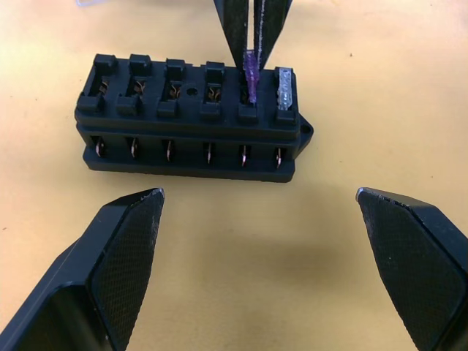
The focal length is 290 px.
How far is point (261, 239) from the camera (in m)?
0.12
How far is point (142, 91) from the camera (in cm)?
12.3
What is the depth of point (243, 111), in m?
0.11
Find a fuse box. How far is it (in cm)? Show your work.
Pixel: (191, 117)
Endpoints: (75, 109), (311, 125)
Span in the image = sqrt((311 - 75)**2 + (125 - 109)**2) = 237 px
Actual span ~ 10.0 cm
Depth = focal length * actual span / span in the image = 290 * 10.0 / 237 = 12.2 cm
